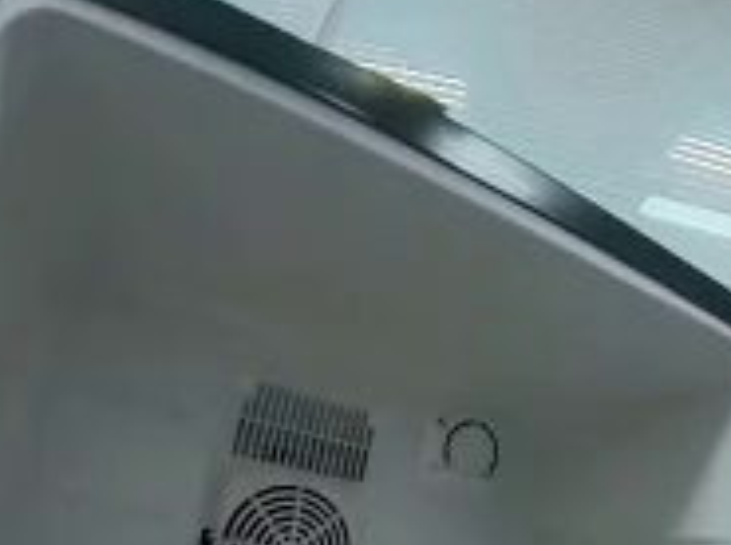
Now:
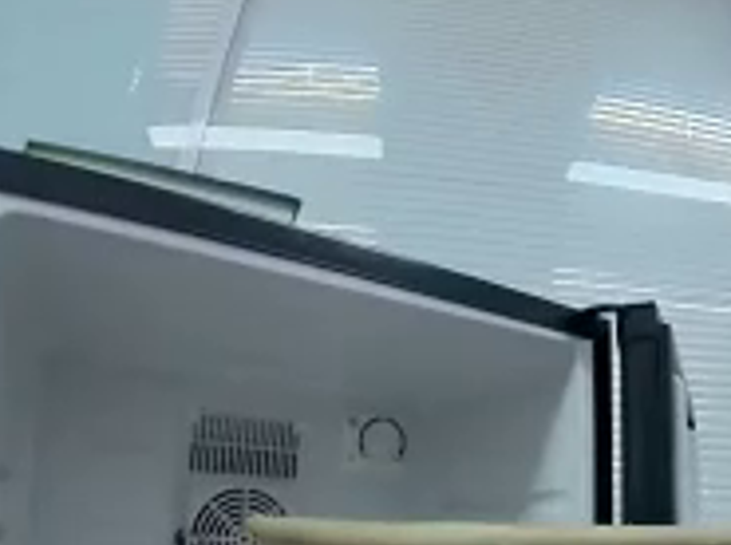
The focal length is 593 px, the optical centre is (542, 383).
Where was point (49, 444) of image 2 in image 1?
[56, 392]
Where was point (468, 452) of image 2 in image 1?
[581, 477]
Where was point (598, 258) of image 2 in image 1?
hidden
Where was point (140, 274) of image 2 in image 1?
[217, 151]
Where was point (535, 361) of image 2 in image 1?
[701, 369]
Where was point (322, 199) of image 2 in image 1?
hidden
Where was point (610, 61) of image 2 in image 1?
[724, 82]
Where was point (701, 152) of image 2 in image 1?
out of view
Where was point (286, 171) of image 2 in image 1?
hidden
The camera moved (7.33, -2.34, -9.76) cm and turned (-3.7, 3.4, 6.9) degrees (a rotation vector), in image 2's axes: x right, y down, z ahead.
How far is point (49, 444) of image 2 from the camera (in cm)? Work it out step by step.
In image 1: (56, 392)
Lens distortion: too large to triangulate
Depth ~ 36.1 cm
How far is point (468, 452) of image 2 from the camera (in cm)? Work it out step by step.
In image 1: (581, 477)
Lens distortion: small
With the camera's turn undone = (581, 477) rotated by (3.7, -3.4, -6.9) degrees = (554, 435)
Shift in x = 554 - 468 = 86 px
Pixels from centre = 554 - 542 = 12 px
Depth = (focal length * move right - pixels from centre * move ahead) / shift = (593 * 7.33 - 12 * (-9.76)) / 86 = (4346.69 - (-117.12)) / 86 = 4463.81 / 86 = 51.9 cm
